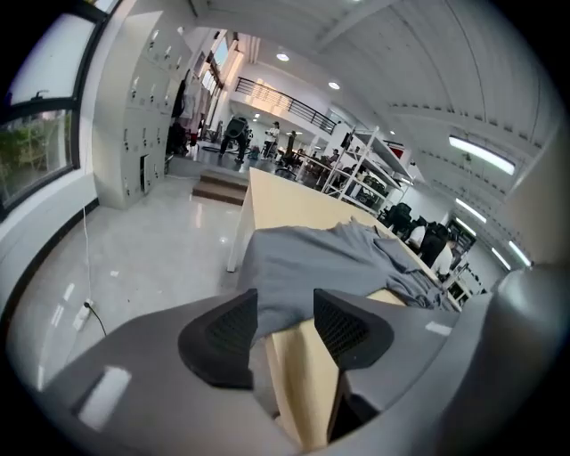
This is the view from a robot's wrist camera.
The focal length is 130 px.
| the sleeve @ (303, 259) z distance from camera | 7.7 inches |
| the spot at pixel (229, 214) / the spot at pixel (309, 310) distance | 64.1 inches |
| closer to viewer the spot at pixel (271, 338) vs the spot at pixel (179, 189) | the spot at pixel (271, 338) |
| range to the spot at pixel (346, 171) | 96.3 inches |
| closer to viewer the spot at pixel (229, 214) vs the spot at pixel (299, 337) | the spot at pixel (299, 337) |
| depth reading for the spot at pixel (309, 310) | 5.0 inches |
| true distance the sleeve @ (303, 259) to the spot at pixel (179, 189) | 83.1 inches |
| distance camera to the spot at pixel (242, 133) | 94.9 inches |
